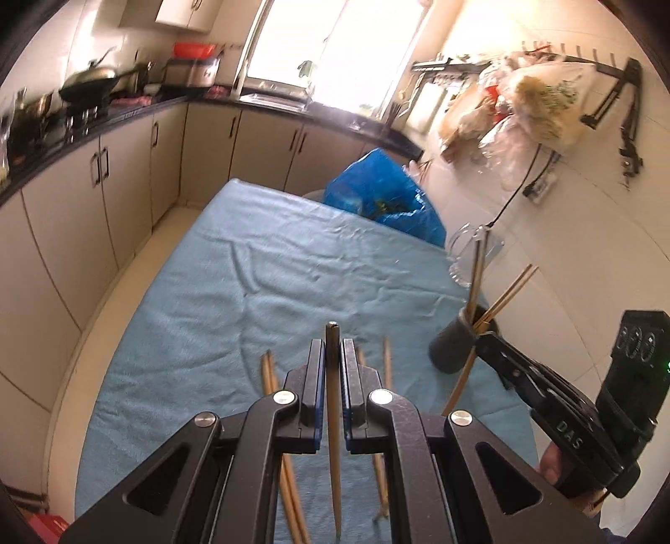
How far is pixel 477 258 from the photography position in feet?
0.997

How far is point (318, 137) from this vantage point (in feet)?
4.276

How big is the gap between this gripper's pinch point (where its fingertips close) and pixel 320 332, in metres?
0.231

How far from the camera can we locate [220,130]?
122.3 cm

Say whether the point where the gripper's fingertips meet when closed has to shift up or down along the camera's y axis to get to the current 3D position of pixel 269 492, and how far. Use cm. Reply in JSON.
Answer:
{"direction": "down", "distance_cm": 1.6}

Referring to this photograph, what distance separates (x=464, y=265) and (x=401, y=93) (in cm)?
158.5

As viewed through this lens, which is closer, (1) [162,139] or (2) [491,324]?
(2) [491,324]

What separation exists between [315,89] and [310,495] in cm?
218.2

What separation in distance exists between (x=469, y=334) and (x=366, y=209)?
657 mm

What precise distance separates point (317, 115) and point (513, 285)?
140.1 centimetres

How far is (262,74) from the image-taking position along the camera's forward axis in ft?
4.839

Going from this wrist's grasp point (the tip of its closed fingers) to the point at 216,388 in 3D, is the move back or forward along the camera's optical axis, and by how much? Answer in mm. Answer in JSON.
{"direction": "forward", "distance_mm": 117}

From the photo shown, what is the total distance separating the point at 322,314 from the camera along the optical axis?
38.2cm

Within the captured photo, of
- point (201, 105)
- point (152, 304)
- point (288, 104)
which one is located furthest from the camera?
point (288, 104)

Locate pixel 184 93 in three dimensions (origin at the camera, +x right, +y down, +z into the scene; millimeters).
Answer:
(-867, -1092, 1012)

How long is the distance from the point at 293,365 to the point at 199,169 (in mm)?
1577

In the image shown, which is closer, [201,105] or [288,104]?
[201,105]

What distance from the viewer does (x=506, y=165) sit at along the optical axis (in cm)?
62.9

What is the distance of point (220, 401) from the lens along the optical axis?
23.8 centimetres

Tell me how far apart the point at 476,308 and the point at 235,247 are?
41.6 cm

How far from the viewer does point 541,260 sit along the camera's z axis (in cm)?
54.1

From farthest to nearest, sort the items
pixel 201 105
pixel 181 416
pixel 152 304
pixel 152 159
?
pixel 201 105, pixel 152 159, pixel 152 304, pixel 181 416

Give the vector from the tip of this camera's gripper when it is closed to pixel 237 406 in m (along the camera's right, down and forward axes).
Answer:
(-0.104, 0.103, 0.112)

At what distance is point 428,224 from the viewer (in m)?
0.771

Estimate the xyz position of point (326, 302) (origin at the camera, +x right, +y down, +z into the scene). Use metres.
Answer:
(-0.010, 0.035, 0.402)

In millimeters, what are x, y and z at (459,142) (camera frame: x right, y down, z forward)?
(556, -603, 913)

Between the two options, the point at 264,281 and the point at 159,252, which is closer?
the point at 264,281
